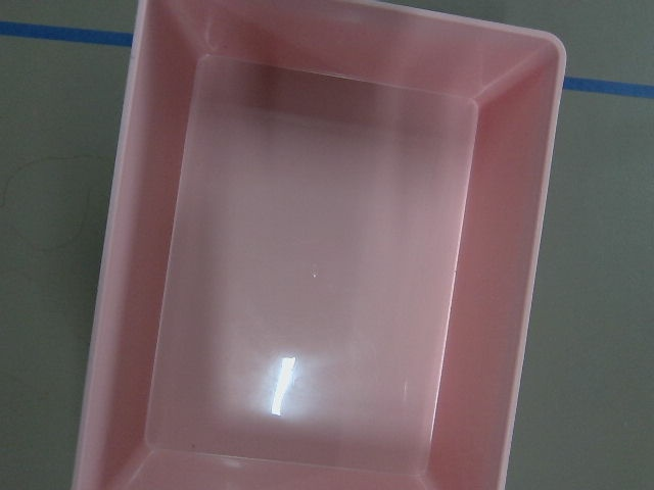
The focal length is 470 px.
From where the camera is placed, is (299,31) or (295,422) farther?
(295,422)

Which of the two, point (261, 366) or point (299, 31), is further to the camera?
point (261, 366)

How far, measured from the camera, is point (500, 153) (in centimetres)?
33.3

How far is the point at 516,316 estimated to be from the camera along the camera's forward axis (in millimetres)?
285

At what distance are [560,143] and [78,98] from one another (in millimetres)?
377

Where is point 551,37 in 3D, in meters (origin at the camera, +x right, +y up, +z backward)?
(0.131, 0.121, -0.276)

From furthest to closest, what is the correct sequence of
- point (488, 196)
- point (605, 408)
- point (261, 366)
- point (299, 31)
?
1. point (605, 408)
2. point (261, 366)
3. point (488, 196)
4. point (299, 31)

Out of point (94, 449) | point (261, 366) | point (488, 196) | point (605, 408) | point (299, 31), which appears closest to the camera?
point (94, 449)

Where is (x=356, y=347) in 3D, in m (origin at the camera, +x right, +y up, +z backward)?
(0.022, -0.082, -0.371)

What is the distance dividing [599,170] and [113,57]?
392mm

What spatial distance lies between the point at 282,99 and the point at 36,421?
30.8 centimetres

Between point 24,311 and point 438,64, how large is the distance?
13.88 inches

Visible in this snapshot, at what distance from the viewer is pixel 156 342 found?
1.180 ft

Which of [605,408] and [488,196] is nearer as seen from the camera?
[488,196]

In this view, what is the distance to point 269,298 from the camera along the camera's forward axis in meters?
0.365

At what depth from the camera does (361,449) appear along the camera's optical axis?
14.69 inches

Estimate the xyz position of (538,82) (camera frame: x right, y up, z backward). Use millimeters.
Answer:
(132, 101, -296)

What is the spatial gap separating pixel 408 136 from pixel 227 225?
0.514ft

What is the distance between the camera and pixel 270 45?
332mm

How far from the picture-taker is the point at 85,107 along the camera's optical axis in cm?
35.3

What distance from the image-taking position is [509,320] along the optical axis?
292mm

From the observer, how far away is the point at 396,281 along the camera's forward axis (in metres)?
0.372

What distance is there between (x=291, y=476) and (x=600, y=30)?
431 mm
